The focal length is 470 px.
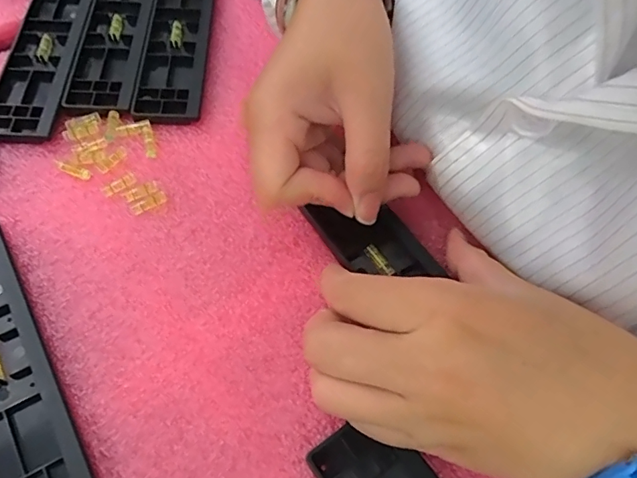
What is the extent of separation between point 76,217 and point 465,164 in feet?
0.689

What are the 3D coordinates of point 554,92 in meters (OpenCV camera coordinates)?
(0.099, -0.062, 0.211)

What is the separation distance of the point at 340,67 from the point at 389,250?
101 millimetres

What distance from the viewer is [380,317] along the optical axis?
19.0 cm

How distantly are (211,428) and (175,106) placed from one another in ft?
0.636

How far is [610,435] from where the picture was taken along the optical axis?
0.166 metres

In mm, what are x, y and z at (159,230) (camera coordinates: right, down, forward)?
(-88, -5, 257)

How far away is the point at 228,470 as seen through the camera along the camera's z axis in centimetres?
20.0

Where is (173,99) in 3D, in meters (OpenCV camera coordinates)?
(-0.092, -0.088, 0.296)

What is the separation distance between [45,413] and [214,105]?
0.204 m

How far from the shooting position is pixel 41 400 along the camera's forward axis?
202 mm

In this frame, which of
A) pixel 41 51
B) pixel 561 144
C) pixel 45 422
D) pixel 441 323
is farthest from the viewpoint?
pixel 41 51

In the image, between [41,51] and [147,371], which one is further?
[41,51]

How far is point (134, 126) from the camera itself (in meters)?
0.286

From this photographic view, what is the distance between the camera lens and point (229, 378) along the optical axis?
22.1cm

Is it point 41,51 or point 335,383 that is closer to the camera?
point 335,383

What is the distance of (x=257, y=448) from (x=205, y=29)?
0.279 meters

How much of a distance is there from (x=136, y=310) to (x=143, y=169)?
90mm

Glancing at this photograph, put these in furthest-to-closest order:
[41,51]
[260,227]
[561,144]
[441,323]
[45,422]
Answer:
[41,51] → [260,227] → [561,144] → [45,422] → [441,323]

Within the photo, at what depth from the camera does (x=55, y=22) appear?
32.1 cm

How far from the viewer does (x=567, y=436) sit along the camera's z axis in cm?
16.9

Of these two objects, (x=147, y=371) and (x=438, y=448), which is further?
(x=147, y=371)

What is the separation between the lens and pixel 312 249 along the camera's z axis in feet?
0.853
